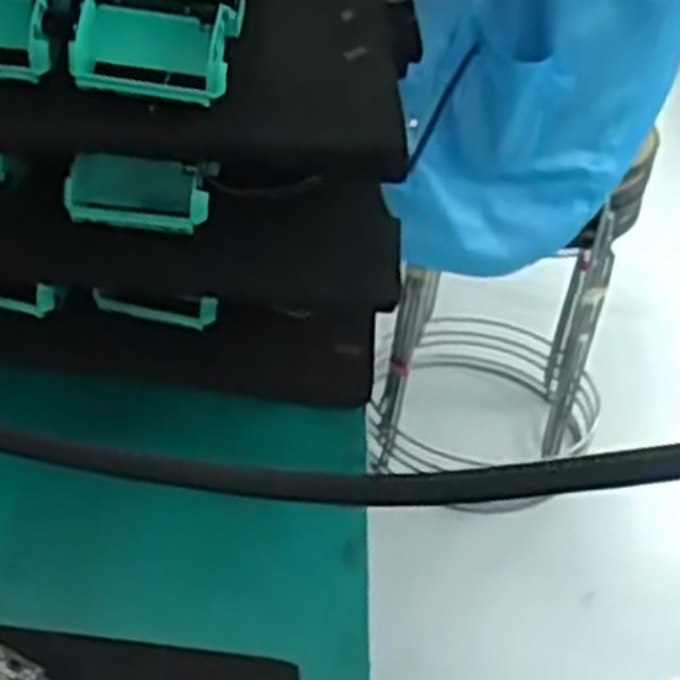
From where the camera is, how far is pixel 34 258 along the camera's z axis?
51.8 cm

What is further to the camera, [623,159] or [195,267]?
[623,159]

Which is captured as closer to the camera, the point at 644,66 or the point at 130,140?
the point at 130,140

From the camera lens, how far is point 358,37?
556 mm

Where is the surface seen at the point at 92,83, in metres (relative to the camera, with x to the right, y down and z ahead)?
(-0.111, -0.114, 0.466)

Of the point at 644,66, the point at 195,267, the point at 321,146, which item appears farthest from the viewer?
the point at 644,66

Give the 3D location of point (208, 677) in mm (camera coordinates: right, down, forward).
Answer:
(-52, 134, 408)

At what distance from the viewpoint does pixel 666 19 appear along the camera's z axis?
1182mm

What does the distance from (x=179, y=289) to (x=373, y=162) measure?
0.389ft

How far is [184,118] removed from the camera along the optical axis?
47.3 cm

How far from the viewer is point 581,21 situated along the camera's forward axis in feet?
3.731

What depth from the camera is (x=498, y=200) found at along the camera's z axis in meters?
1.228

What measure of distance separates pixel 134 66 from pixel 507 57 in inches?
27.62

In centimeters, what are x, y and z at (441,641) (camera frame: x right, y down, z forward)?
(14.4, 43.2, 150.5)

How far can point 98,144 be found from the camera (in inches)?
18.79

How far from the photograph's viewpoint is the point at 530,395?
186.6cm

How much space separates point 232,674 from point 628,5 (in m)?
0.945

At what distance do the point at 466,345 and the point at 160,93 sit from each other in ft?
4.665

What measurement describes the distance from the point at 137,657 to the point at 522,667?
3.922ft

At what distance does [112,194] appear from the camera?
0.539 meters

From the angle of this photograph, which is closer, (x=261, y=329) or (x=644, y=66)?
(x=261, y=329)

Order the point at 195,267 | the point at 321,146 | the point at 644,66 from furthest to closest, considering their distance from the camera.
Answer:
the point at 644,66, the point at 195,267, the point at 321,146
